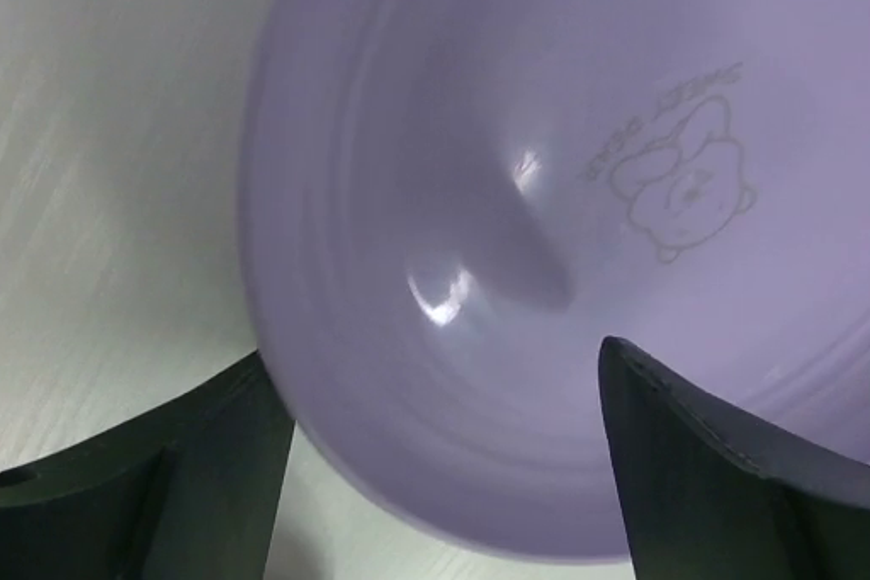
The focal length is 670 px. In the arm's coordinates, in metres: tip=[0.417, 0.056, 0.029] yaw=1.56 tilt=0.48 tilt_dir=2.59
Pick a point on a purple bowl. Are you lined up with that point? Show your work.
Purple bowl: at (575, 101)
Going straight down, the gripper lands at: (435, 334)
Gap right in the picture ≈ 0.030 m
Gap up in the picture ≈ 0.053 m
Picture right, in the arm's axes = (cos(yaw), sin(yaw)) = (cos(1.56), sin(1.56)) = (0.011, 1.000)
Picture up, in the arm's axes = (-sin(yaw), cos(yaw)) = (-1.000, 0.011)
Move = gap right · picture right + gap up · picture up = 0.030 · (0.011, 1.000) + 0.053 · (-1.000, 0.011) = (-0.053, 0.031) m
Target = tip + move = (0.417, 0.056) + (-0.053, 0.031) = (0.364, 0.087) m
Length of the move = √((-0.053)² + 0.031²) = 0.061 m
Lined up (within 0.02 m)? 0.061 ≥ 0.02, so no
